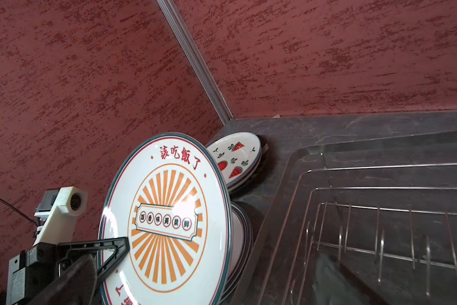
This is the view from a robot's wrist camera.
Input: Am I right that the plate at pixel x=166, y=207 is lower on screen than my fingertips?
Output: No.
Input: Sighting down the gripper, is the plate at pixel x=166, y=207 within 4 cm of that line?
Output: no
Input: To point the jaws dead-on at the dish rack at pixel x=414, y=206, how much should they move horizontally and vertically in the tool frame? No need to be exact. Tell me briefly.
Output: Go 11 in right and 5 in down.
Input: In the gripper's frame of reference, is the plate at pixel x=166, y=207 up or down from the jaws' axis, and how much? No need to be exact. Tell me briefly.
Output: The gripper should go 3 in down.
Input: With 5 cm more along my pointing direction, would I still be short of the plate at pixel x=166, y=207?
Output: yes
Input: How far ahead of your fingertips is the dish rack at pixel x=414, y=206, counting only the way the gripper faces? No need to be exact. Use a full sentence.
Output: In the pointing direction, the distance still to close between the jaws and the dish rack at pixel x=414, y=206 is 6 in.
